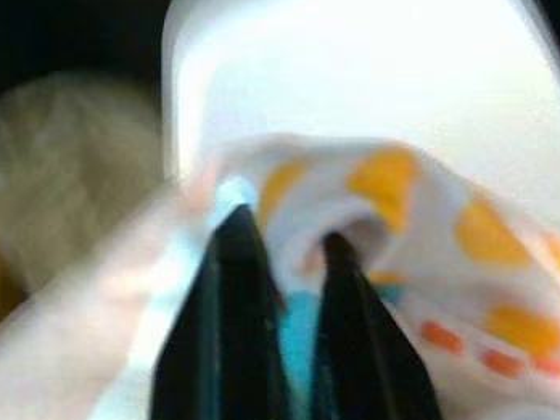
### Which one is more in the foreground, the point at (137,311) or the point at (385,396)? Use a full sentence.
When the point at (137,311) and the point at (385,396) are compared by distance to the camera, the closer is the point at (385,396).

### What's farther from the viewpoint: the point at (61,403) or the point at (425,12)? Use a full sentence.
Between the point at (61,403) and the point at (425,12), the greater distance from the camera belongs to the point at (425,12).

### If you measured straight from the point at (557,375) to the point at (137,311) with a ruler, what would you get? Use a full sentence.
The segment joining the point at (557,375) and the point at (137,311) has a length of 7.3 cm.

### What is the depth separation between the point at (345,340) and the point at (557,375), the farther of the two? Use a full sentence.
Compared with the point at (345,340), the point at (557,375) is farther from the lens by 3.4 cm.

### From where this photo was taken, how far away is the point at (176,359)? Use a full sentence.
Measured from the camera, the point at (176,359) is 7.8 cm away.

